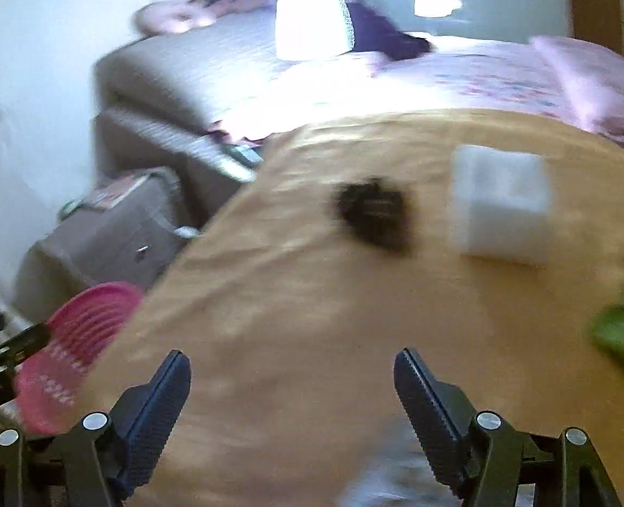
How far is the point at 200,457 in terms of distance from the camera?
0.448 ft

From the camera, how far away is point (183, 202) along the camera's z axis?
1.019 m

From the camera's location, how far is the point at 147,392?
0.266 ft

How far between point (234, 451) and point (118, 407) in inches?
3.35

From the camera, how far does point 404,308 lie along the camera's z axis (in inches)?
7.20

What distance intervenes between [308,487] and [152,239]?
0.971 meters

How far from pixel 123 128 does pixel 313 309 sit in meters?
1.102

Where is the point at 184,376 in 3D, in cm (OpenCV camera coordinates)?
(-4.3, 4.2, 10.3)

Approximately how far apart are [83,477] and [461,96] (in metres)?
1.043

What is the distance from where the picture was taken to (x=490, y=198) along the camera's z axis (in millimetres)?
174

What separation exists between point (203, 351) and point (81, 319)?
28.9 centimetres

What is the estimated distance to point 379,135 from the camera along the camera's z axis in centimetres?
34.8

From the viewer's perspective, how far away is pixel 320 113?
893mm

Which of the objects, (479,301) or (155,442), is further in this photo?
(479,301)

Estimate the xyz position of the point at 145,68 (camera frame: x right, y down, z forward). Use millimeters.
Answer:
(-544, -631, 894)

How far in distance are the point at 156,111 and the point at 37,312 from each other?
2.738ft

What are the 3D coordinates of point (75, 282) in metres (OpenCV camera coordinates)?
(-0.674, 0.075, 0.779)

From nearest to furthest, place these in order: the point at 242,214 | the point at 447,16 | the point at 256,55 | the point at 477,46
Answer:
the point at 242,214 → the point at 256,55 → the point at 477,46 → the point at 447,16

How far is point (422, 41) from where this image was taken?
4.711 ft

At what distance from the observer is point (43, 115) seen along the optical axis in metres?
0.796

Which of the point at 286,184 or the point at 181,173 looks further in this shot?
the point at 181,173

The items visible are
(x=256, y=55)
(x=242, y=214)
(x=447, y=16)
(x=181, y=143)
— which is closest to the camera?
(x=242, y=214)

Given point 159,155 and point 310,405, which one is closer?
point 310,405
